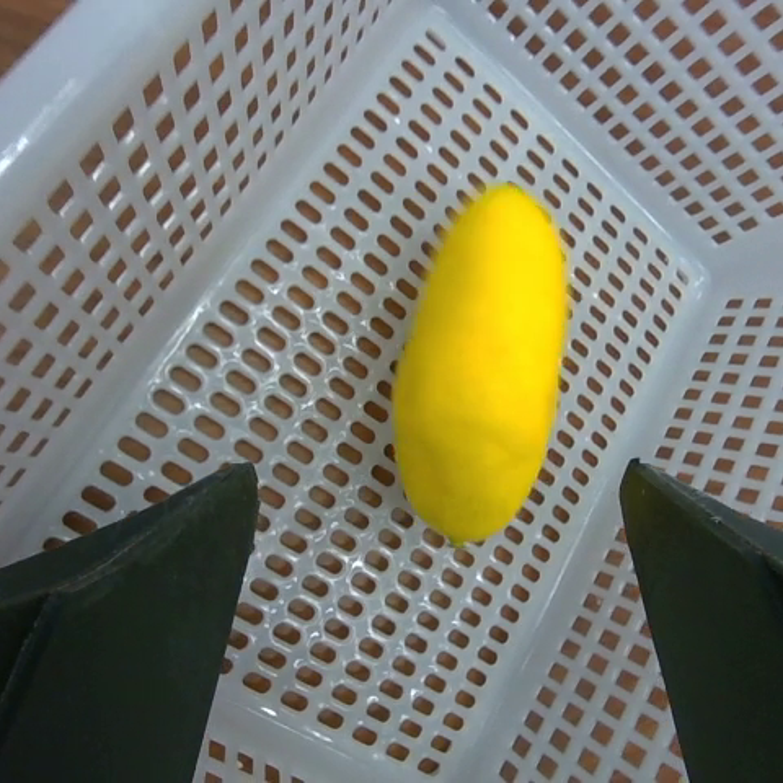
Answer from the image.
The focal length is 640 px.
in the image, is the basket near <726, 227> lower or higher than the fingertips higher
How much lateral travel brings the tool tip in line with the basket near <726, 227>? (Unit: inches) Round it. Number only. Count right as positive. 5
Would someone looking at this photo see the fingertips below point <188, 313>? yes
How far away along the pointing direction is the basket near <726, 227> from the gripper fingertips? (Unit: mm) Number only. 178
